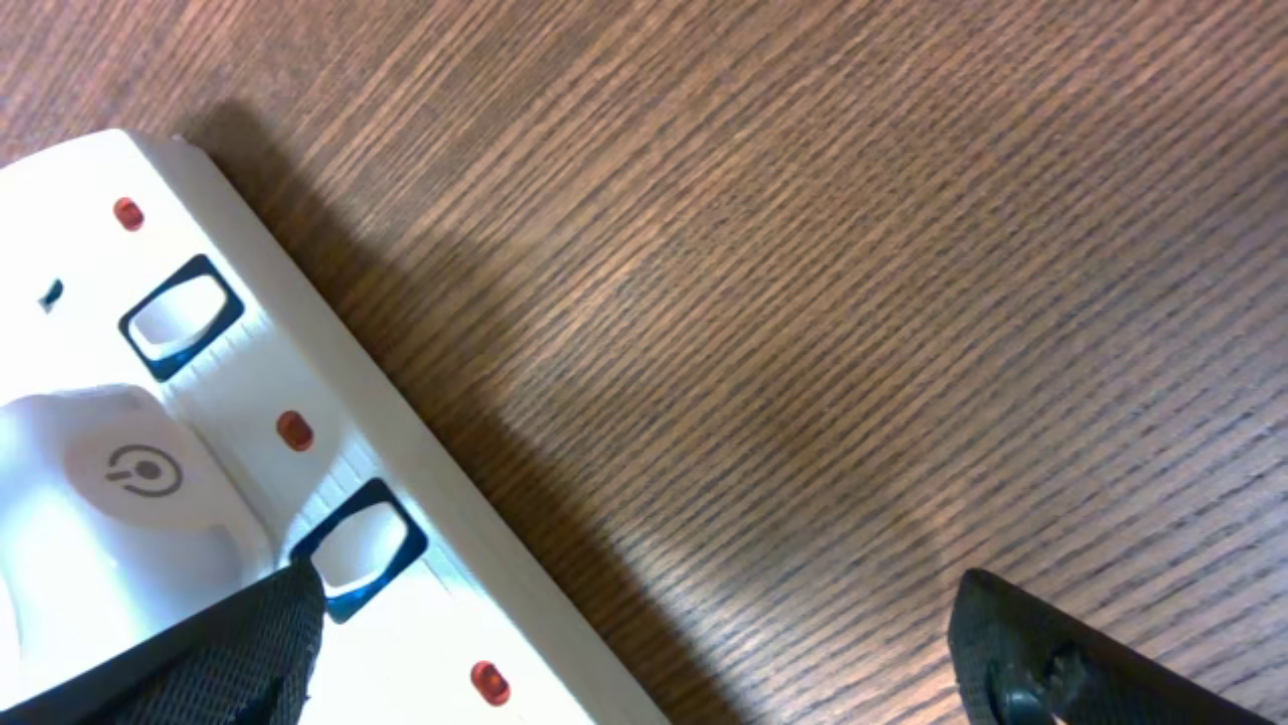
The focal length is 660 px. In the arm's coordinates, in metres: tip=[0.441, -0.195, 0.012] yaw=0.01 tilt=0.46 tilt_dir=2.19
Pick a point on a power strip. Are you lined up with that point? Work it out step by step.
Power strip: pixel (123, 204)
Going straight down, the gripper lands at: (670, 551)
Error right in the picture ≈ -0.101 m
Error up in the picture ≈ 0.063 m
Picture right, in the arm's axes = (cos(yaw), sin(yaw)) = (cos(0.01), sin(0.01)) = (1.000, 0.010)
Picture up, in the arm's axes = (-sin(yaw), cos(yaw)) = (-0.010, 1.000)
Move = error right × picture right + error up × picture up = -0.101 × (1.000, 0.010) + 0.063 × (-0.010, 1.000) = (-0.102, 0.062) m
Target = tip + move = (0.441, -0.195) + (-0.102, 0.062) = (0.339, -0.133) m
Length of the move = √((-0.102)² + 0.062²) = 0.119 m
Lined up (within 0.02 m)? 0.119 ≥ 0.02, so no
